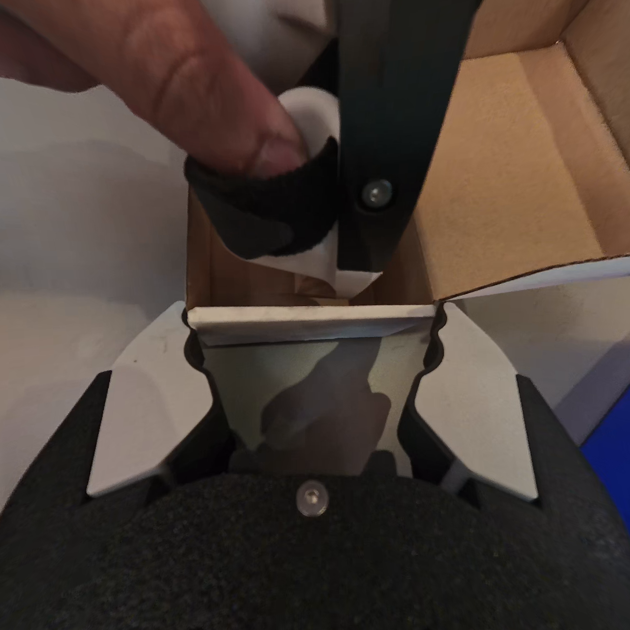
The camera depth at the surface at column 575, row 476 is 2.2 inches.
Looking through the camera, the surface at column 67, row 175 is about 6.0 inches away.
The camera depth at the surface at column 229, row 325 is 3.9 inches.
The surface at column 3, row 416 has a depth from the camera of 4.5 inches.
The distance of the surface at column 575, row 476 from the surface at column 3, row 416 is about 7.9 inches.
The depth of the surface at column 534, row 523 is 1.9 inches.
